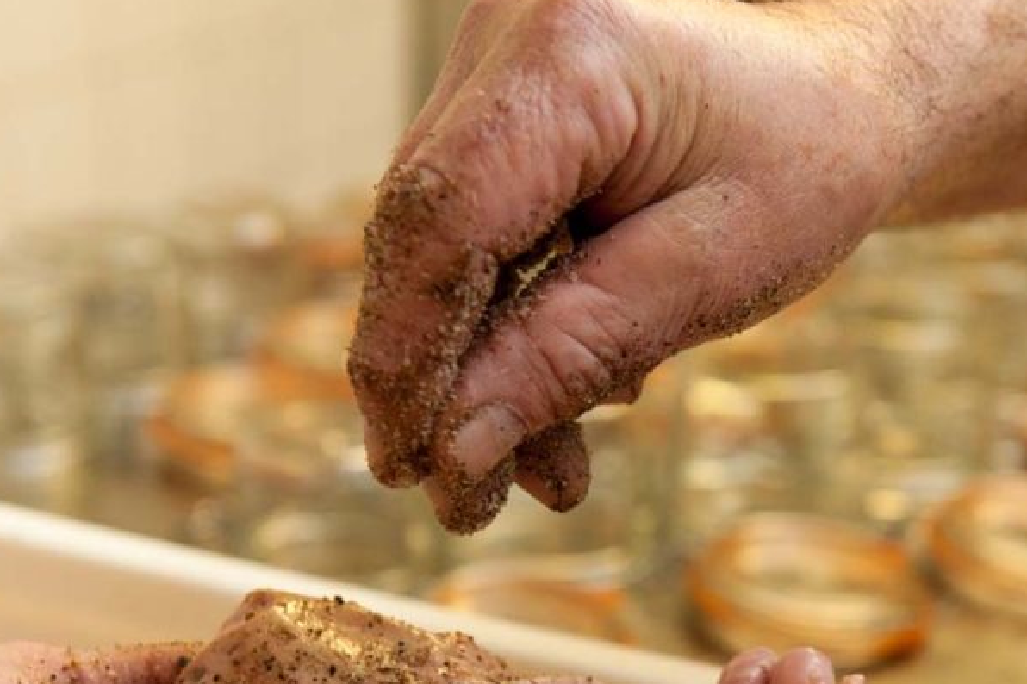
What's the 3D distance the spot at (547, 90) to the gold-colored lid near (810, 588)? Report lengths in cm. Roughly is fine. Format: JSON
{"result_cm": 41}
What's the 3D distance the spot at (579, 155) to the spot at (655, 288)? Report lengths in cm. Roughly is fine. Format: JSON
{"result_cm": 5}
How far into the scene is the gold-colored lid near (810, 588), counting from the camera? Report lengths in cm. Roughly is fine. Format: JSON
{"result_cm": 110}
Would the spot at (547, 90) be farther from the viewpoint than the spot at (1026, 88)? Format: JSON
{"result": false}
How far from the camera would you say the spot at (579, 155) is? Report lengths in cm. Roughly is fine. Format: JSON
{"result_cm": 73}
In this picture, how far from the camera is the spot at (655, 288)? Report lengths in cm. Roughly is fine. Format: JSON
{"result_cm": 76}
